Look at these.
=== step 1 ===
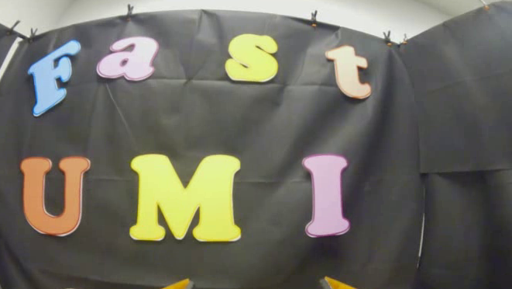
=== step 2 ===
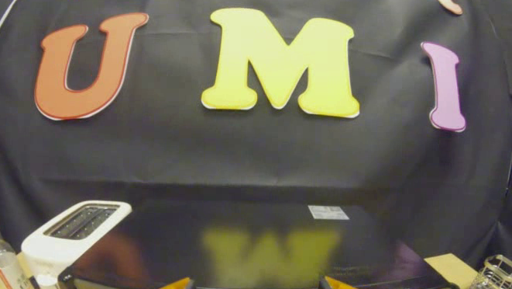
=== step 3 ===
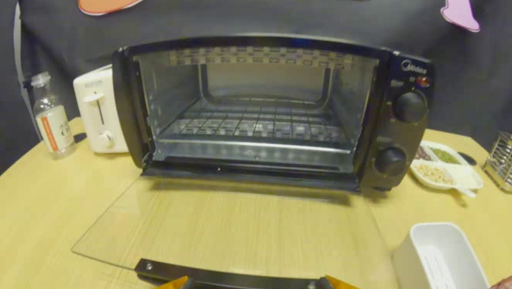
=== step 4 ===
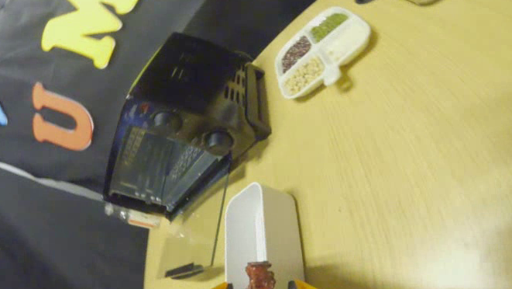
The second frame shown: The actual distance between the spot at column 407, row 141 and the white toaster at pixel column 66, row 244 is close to 71.3 centimetres.
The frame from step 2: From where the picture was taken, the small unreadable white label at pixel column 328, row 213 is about 30.6 centimetres away.
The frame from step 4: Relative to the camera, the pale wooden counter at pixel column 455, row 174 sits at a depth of 12.6 centimetres.
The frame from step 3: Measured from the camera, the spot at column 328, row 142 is 33.7 centimetres away.
